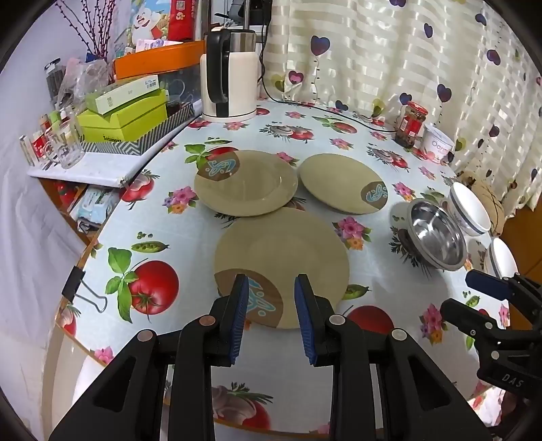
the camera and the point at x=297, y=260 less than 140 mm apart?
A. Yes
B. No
B. No
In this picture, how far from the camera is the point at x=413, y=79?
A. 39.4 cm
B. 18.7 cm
A. 39.4 cm
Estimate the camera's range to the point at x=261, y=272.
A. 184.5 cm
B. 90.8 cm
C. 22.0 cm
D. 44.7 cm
C. 22.0 cm
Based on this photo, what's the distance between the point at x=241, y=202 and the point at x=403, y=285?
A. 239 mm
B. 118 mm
A. 239 mm
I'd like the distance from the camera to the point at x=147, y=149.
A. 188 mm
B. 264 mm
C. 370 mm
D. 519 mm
C. 370 mm
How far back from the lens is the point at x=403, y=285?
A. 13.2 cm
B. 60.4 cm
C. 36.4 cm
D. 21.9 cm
D. 21.9 cm
